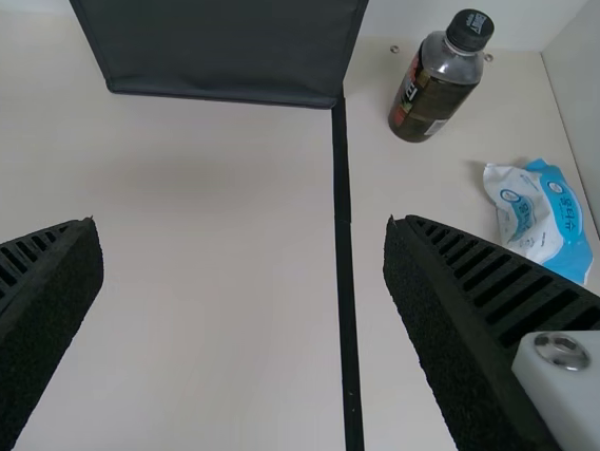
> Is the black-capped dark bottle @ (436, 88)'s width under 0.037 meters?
No.
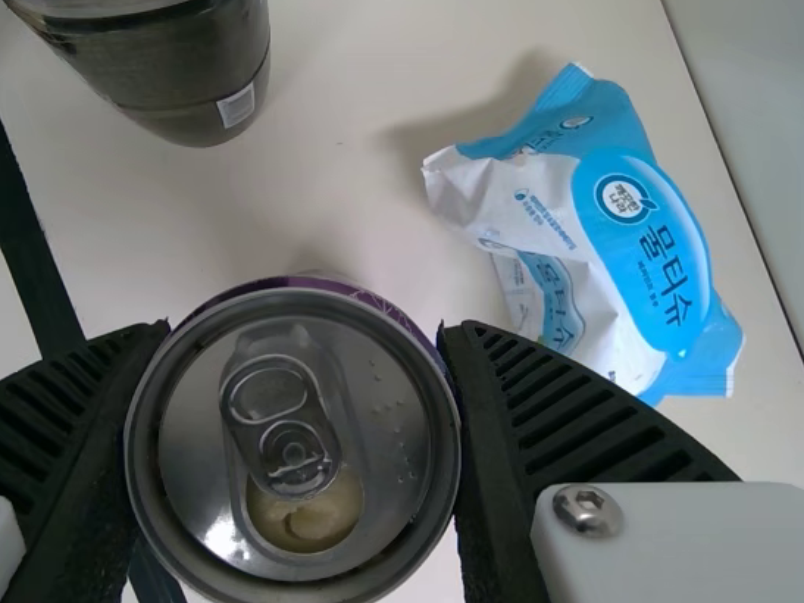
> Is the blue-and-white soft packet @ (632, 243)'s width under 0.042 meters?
No.
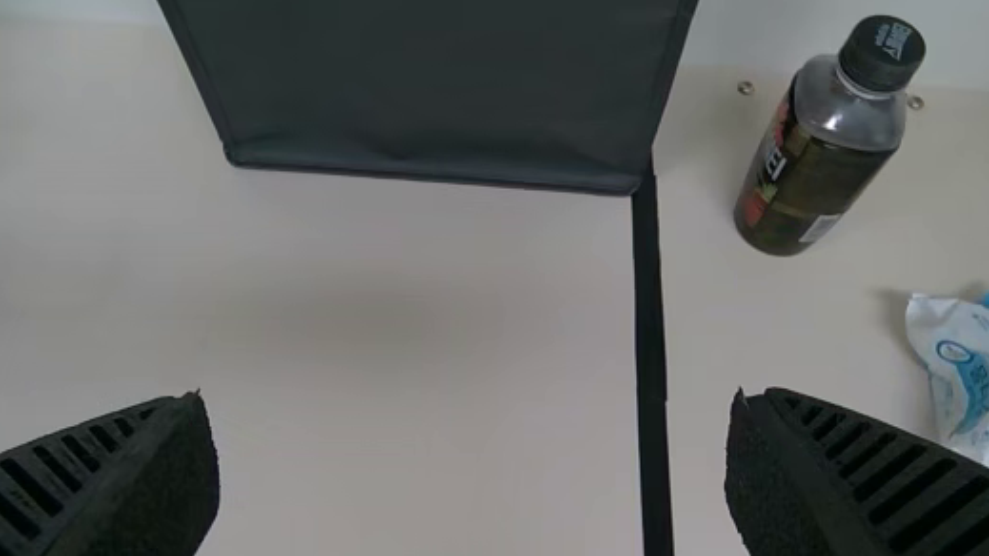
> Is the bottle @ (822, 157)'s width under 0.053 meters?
No.
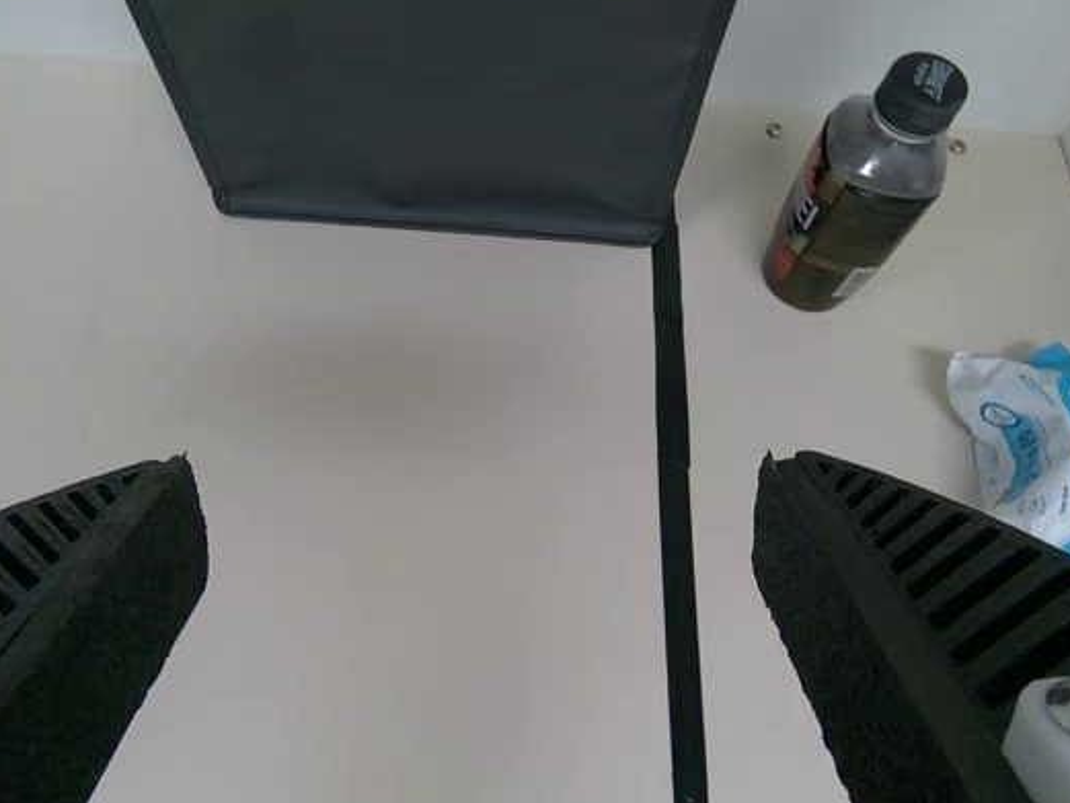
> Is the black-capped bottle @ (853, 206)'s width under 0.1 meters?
Yes.
